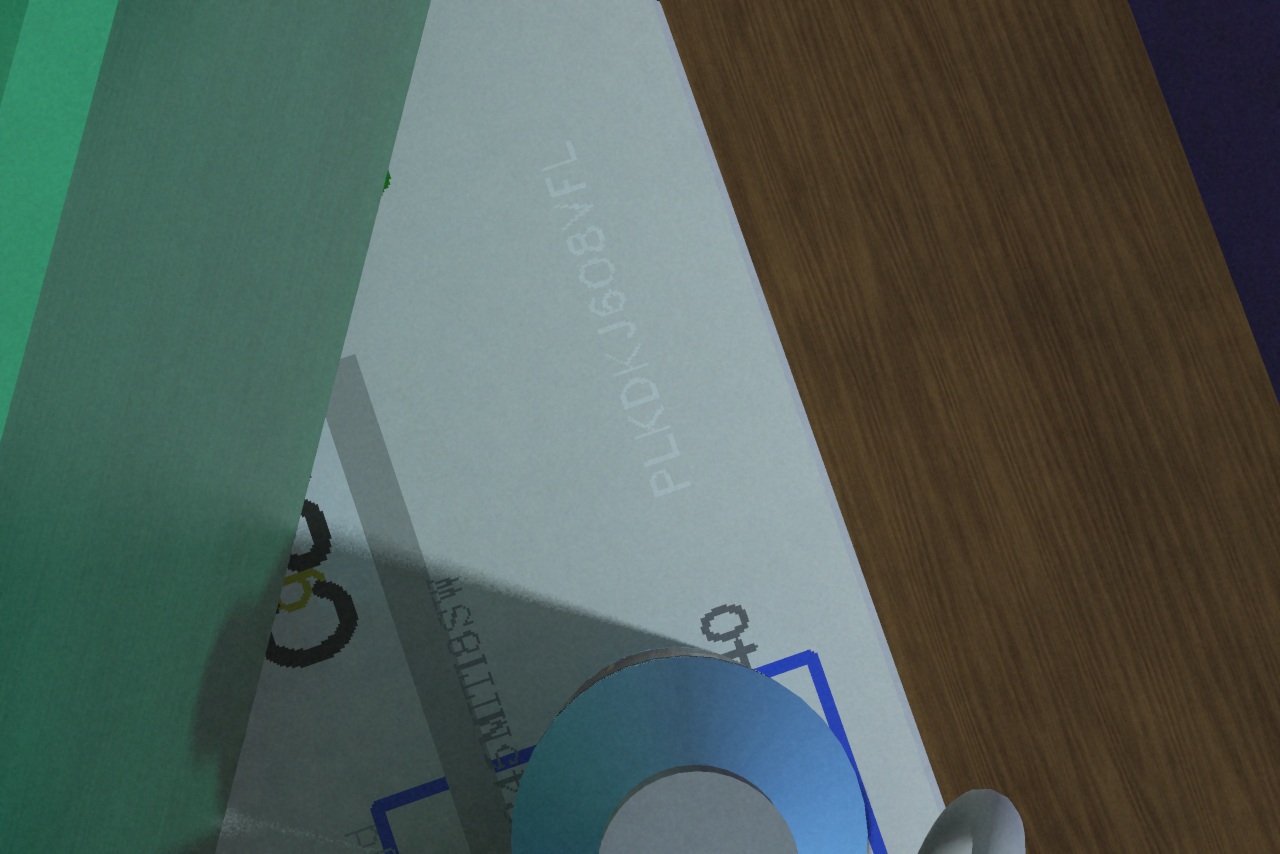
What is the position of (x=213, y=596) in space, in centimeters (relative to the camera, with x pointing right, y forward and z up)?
(-8.2, 39.0, -3.2)

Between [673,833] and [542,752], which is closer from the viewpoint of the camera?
[673,833]

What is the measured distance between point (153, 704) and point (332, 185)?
0.11 m

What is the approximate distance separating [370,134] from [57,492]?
182mm

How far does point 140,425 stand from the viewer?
308 mm

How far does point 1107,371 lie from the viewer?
114.5 centimetres

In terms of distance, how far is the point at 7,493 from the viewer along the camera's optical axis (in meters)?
0.25

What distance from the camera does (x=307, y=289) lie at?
41.1 centimetres

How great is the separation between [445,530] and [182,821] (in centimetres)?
9.1

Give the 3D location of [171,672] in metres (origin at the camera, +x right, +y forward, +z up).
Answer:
(-0.085, 0.369, -0.045)

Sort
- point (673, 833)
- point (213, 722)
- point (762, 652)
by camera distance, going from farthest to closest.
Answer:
point (762, 652) → point (213, 722) → point (673, 833)

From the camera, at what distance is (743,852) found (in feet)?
0.98

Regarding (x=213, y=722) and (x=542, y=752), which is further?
(x=213, y=722)

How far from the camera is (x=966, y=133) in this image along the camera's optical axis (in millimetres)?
1157

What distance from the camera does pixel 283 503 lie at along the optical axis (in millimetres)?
440

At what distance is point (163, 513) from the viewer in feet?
1.10

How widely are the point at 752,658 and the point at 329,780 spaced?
9.9 centimetres

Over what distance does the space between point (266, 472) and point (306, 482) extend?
0.05 metres

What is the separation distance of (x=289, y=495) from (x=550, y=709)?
7.6cm

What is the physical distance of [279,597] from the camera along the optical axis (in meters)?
0.46

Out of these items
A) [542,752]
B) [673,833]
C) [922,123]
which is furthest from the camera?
[922,123]

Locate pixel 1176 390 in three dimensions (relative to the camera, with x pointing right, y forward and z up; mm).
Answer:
(301, 1144, 20)
